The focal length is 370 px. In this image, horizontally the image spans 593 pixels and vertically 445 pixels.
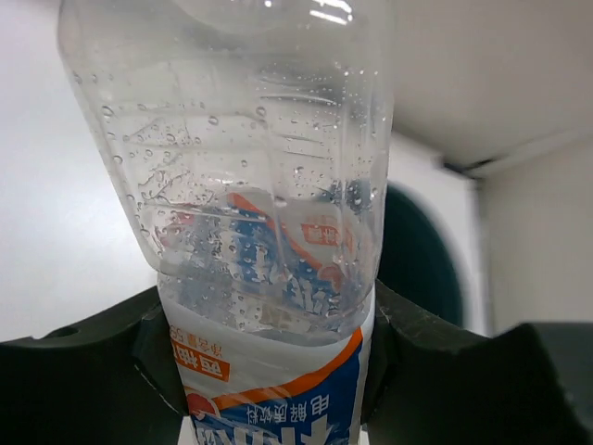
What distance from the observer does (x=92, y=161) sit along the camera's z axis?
1.528 feet

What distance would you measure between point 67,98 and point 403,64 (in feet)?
1.713

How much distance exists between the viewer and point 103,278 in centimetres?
44.2

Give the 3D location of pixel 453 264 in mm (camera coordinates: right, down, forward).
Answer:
(182, 43, 401)

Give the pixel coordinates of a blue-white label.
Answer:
[268, 231]

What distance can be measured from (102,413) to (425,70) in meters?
0.700

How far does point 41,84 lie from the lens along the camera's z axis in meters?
0.457

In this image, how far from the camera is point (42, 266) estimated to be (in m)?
0.414

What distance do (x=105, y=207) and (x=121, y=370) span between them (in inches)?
17.45

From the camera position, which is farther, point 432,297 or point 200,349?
point 432,297

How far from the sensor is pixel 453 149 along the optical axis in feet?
2.848

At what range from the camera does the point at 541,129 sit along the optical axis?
0.761 meters

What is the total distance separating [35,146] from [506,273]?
95.9 cm

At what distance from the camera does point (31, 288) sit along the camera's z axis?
40.5cm

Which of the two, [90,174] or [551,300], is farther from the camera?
[551,300]

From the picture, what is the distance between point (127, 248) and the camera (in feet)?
1.518

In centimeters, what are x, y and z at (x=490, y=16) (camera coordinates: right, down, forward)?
(29.2, -30.4, 52.1)

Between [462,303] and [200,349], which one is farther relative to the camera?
[462,303]
